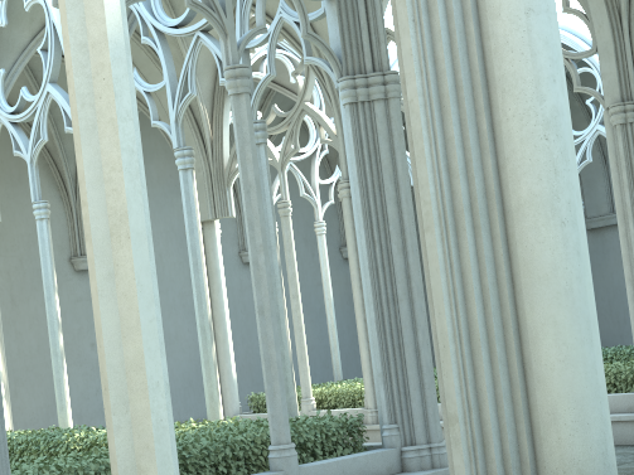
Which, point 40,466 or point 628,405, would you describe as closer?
point 40,466

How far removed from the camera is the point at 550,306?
3.91m

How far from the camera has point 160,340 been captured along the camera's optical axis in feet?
10.1

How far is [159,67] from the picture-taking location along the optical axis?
63.5 ft

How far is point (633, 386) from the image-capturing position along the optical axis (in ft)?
47.5

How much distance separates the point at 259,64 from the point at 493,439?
785 inches

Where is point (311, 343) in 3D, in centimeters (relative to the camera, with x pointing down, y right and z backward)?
(258, -13, -2727)

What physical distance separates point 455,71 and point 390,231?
652 centimetres

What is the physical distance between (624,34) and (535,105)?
10.7m

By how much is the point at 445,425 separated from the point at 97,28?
212cm

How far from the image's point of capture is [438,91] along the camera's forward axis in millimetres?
4048

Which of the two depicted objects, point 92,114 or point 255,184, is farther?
point 255,184

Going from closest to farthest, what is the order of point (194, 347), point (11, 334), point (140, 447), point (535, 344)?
point (140, 447), point (535, 344), point (11, 334), point (194, 347)

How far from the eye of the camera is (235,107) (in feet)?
31.7

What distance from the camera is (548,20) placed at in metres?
4.04

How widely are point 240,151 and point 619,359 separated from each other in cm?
1503

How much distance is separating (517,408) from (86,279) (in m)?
19.9

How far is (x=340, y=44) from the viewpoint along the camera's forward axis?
10.7 meters

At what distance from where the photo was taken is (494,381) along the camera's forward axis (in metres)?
3.94

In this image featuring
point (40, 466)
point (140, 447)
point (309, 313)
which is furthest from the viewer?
point (309, 313)

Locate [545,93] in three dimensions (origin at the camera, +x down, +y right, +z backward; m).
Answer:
(-0.49, 0.78, -3.99)

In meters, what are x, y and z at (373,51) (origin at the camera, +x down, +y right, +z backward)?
(-1.75, 0.52, -10.79)

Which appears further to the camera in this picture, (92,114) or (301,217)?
(301,217)
